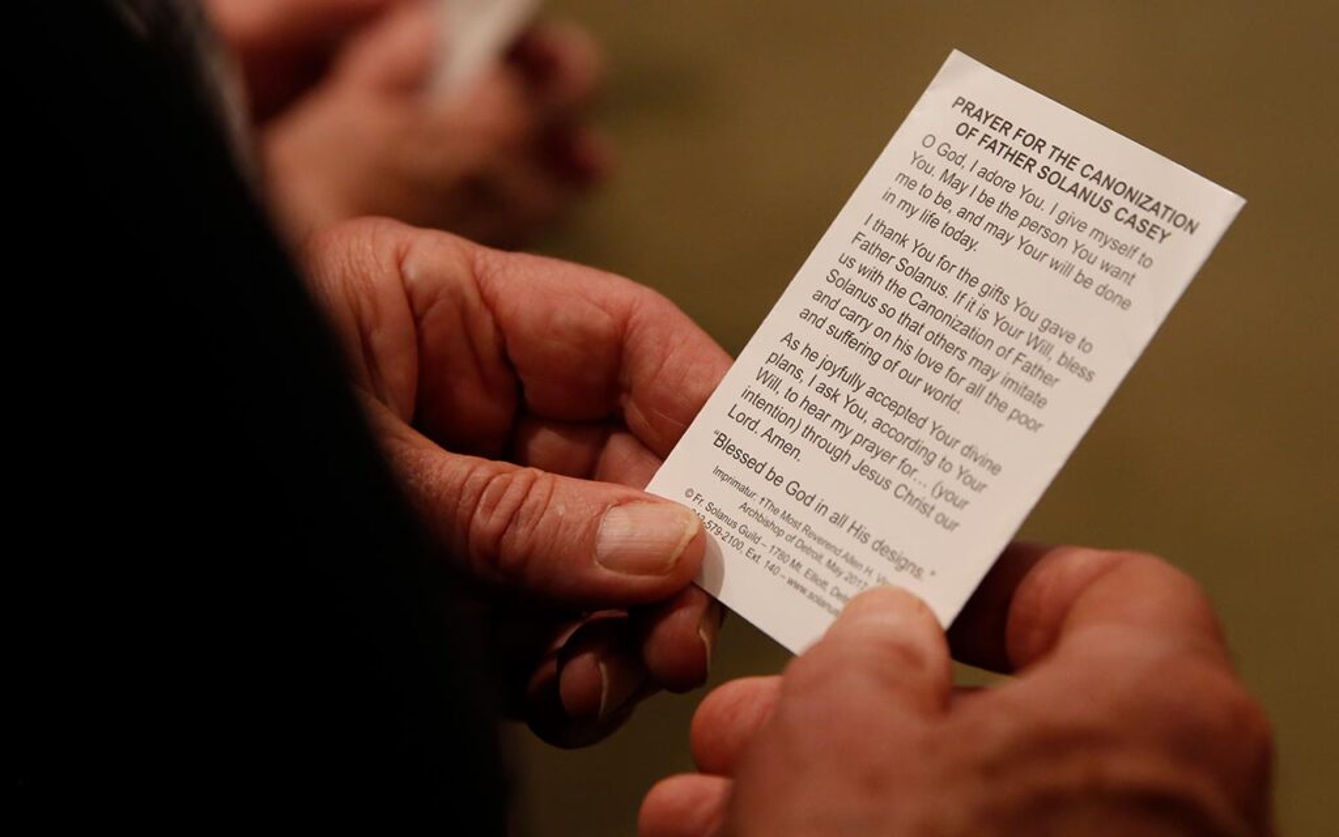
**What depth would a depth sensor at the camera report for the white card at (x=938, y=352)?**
31.7 cm

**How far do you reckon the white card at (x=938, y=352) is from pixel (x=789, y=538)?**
4.3 cm

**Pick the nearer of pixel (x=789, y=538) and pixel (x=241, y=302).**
pixel (x=241, y=302)

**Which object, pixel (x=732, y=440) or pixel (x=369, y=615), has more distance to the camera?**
pixel (x=732, y=440)

